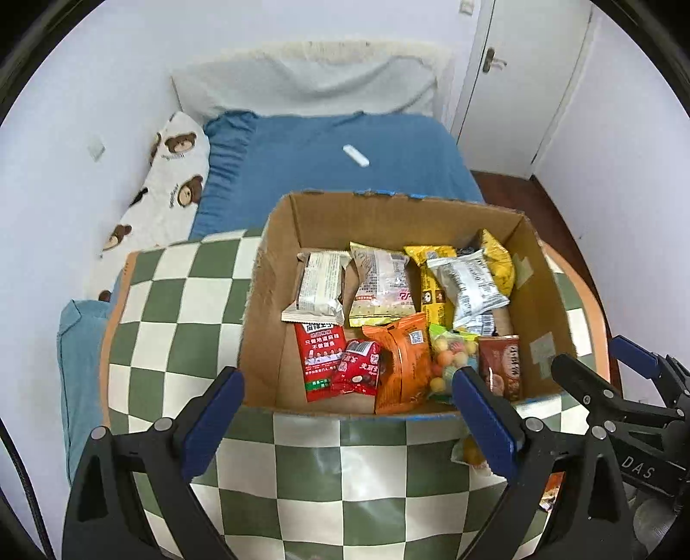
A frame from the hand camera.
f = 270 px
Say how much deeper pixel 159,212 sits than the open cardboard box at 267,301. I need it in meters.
0.545 m
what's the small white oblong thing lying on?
It's lying on the blue fabric cover.
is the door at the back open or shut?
The door is shut.
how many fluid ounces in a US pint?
There are 16 US fluid ounces in a US pint.
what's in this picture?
A gripper camera view of a small room, with packaged snacks in a cardboard box on a checked surface and a blue-covered bed or couch behind it.
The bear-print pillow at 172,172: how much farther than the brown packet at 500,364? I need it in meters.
0.593 m
